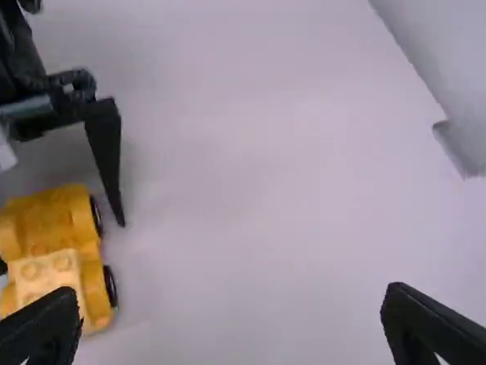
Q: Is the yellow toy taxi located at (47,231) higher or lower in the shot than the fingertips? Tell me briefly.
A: The yellow toy taxi located at (47,231) is higher in the shot.
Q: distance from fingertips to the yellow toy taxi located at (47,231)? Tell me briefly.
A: approx 6.1 inches
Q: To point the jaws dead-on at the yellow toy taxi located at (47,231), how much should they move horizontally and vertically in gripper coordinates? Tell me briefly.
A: You'd move 4.5 inches to the left and 1.5 inches down.
